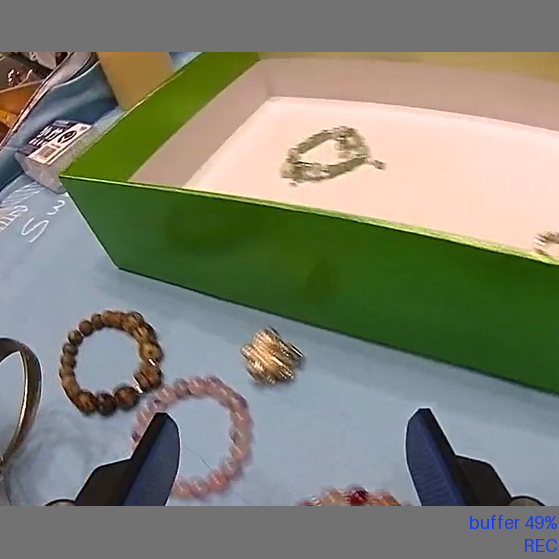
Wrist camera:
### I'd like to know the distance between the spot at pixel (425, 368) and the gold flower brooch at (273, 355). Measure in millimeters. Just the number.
64

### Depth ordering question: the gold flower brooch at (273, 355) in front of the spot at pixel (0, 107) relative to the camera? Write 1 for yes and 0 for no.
1

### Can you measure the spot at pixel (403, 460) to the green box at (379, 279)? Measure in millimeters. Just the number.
69

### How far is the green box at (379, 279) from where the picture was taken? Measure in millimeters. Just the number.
162

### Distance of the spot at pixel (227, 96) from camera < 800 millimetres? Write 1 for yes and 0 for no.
1

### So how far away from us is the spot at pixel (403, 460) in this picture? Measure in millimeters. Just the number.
162

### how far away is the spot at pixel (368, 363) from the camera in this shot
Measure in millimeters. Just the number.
194

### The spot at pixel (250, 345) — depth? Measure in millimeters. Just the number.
200

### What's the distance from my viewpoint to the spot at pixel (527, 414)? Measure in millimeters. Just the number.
160

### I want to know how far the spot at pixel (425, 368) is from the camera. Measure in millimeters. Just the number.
185

